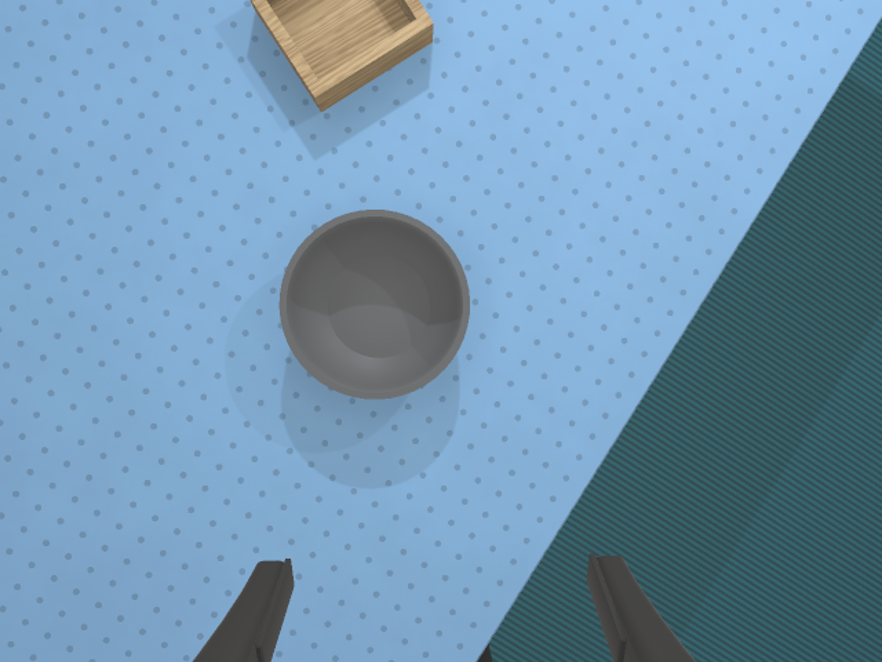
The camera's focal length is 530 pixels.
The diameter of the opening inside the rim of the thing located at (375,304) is 110 millimeters.
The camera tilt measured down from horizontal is 87°.
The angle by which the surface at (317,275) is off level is 48°.
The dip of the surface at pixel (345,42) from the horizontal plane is 0°.
